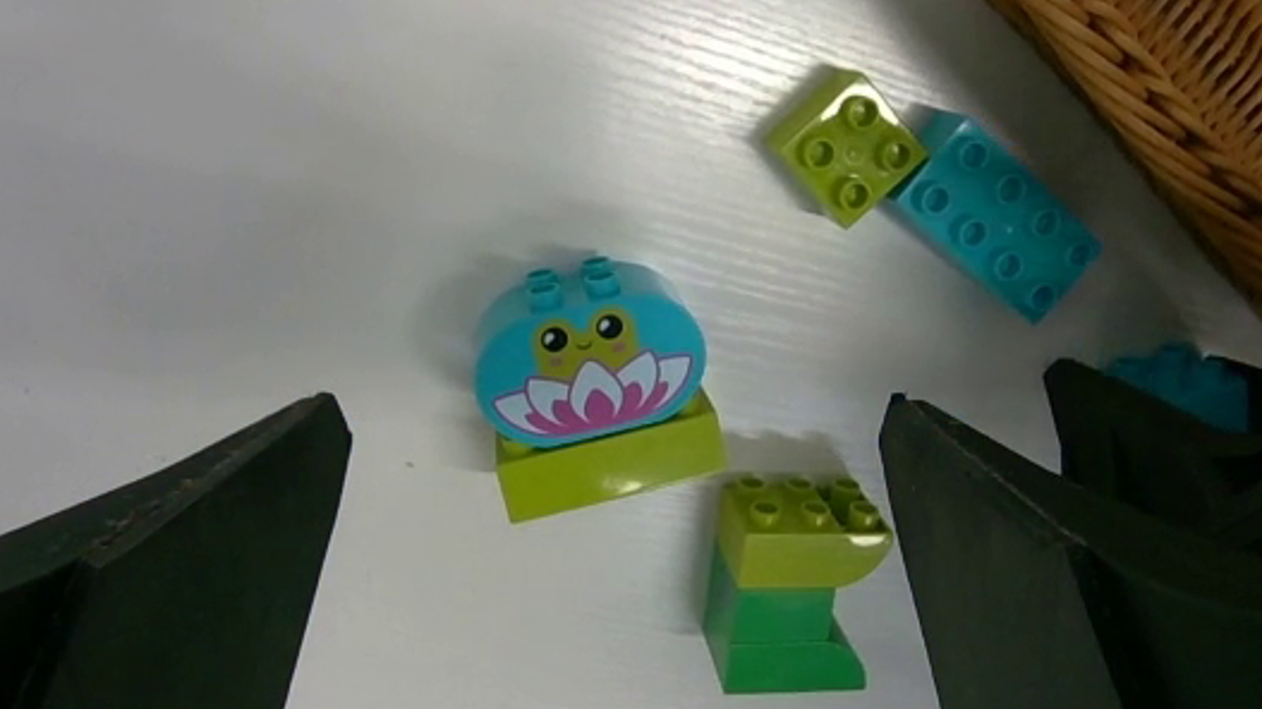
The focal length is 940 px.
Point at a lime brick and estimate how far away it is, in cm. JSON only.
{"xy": [791, 532], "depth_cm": 28.0}
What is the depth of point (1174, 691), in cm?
6.9
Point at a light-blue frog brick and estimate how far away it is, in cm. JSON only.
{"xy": [592, 353], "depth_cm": 25.3}
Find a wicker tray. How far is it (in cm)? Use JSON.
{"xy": [1236, 46], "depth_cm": 28.2}
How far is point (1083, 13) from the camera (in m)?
0.218
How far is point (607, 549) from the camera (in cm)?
30.7
